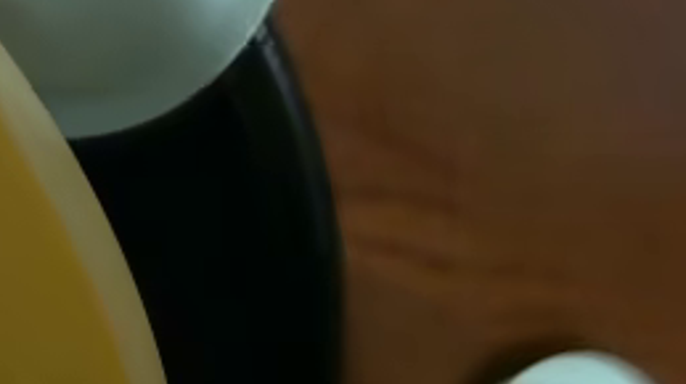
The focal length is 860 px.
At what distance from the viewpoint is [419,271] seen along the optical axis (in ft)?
1.322

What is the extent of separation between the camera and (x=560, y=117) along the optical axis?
1.612 ft

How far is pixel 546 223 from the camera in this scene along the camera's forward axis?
1.544 ft

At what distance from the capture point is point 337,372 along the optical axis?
329 mm

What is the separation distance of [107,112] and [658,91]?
38.7 centimetres

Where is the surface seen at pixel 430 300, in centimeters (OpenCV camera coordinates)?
(3.7, 4.9, 40.4)

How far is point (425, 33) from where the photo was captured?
0.431 metres

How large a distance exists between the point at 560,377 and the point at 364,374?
0.118 meters

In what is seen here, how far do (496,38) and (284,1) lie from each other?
136 millimetres

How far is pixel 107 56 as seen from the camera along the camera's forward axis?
28.6 centimetres

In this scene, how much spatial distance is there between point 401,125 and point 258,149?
0.348ft

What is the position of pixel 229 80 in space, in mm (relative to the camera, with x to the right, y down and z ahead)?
(-42, -41, 315)

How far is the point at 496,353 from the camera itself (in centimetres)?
42.9

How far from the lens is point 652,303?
0.522m

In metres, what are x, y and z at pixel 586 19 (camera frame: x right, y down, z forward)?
(0.131, -0.095, 0.521)

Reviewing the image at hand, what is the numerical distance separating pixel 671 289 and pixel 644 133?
0.091 metres

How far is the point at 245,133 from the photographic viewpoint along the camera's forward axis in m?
0.319
